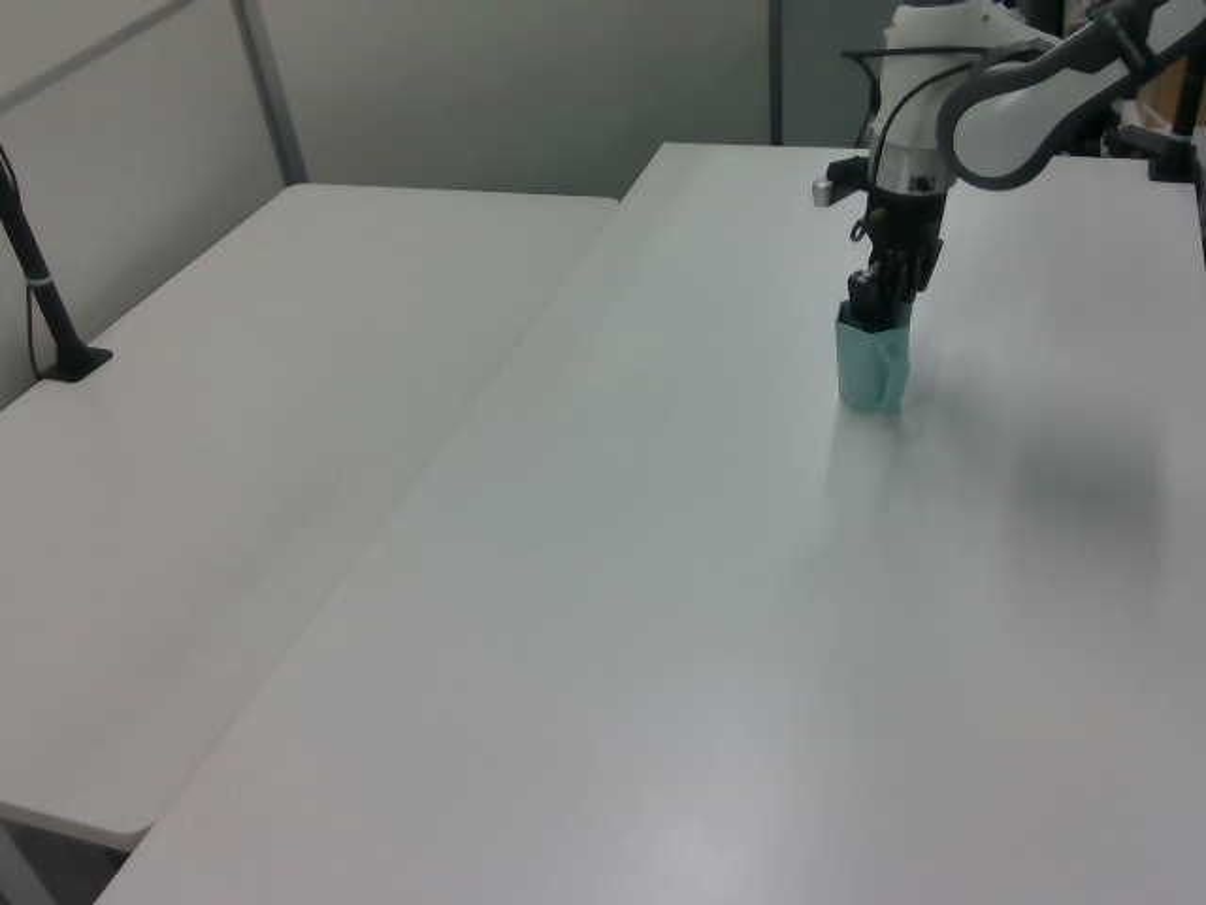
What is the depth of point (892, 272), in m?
1.18
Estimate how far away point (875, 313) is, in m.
1.19
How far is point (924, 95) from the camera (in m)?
1.05
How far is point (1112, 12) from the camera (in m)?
0.90
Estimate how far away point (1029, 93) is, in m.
0.93
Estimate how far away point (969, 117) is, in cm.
95.9
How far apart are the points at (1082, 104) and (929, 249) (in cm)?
30.7
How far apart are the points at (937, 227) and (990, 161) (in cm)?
18.5
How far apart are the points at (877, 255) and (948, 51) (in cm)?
21.6
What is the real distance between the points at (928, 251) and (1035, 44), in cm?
26.1
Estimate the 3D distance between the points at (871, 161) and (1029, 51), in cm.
17.7
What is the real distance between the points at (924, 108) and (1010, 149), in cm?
12.8
